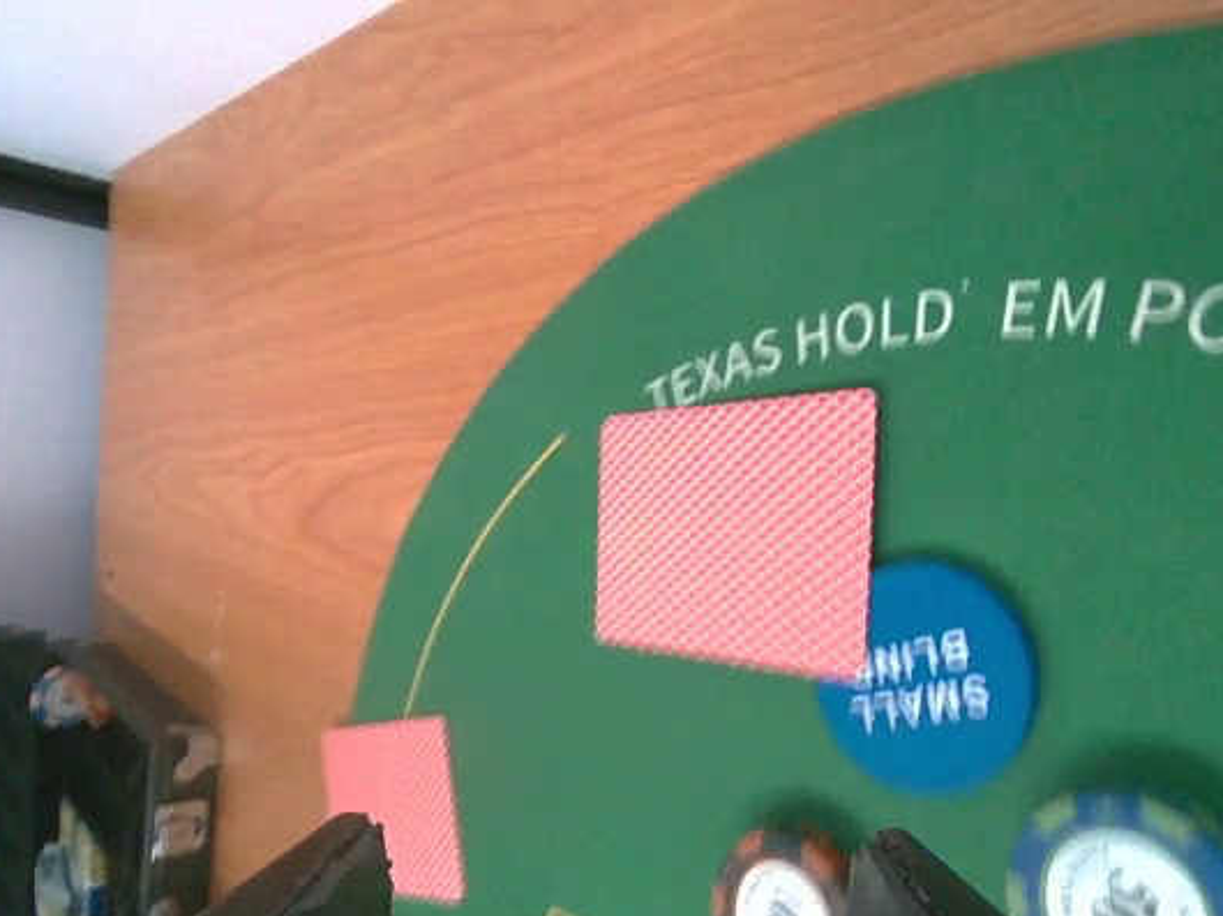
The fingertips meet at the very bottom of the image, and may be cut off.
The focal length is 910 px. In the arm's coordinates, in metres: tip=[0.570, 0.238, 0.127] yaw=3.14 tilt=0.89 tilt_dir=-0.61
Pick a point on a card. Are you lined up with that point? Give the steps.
Card: at (737, 506)
Spot straight below the gripper: (1043, 735)
Error right in the image ≈ -0.072 m
Error up in the image ≈ 0.047 m
Image right, in the arm's axes = (cos(yaw), sin(yaw)) = (cos(3.14), sin(3.14)) = (-1.000, 0.002)
Image up, in the arm's axes = (-sin(yaw), cos(yaw)) = (-0.002, -1.000)
Move = error right × image right + error up × image up = -0.072 × (-1.000, 0.002) + 0.047 × (-0.002, -1.000) = (0.072, -0.047) m
Target = tip + move = (0.570, 0.238) + (0.072, -0.047) = (0.642, 0.191) m
Length of the move = √(0.072² + (-0.047)²) = 0.086 m
Lined up (within 0.02 m)? 0.086 ≥ 0.02, so no
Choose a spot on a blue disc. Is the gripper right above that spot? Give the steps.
Blue disc: at (935, 714)
Spot straight below the gripper: (1043, 735)
Error right in the image ≈ -0.020 m
Error up in the image ≈ 0.002 m
Image right, in the arm's axes = (cos(yaw), sin(yaw)) = (cos(3.14), sin(3.14)) = (-1.000, 0.002)
Image up, in the arm's axes = (-sin(yaw), cos(yaw)) = (-0.002, -1.000)
Move = error right × image right + error up × image up = -0.020 × (-1.000, 0.002) + 0.002 × (-0.002, -1.000) = (0.020, -0.002) m
Target = tip + move = (0.570, 0.238) + (0.020, -0.002) = (0.590, 0.236) m
Length of the move = √(0.020² + (-0.002)²) = 0.02010 m
Lined up (within 0.02 m)? 0.02010 ≥ 0.02, so no
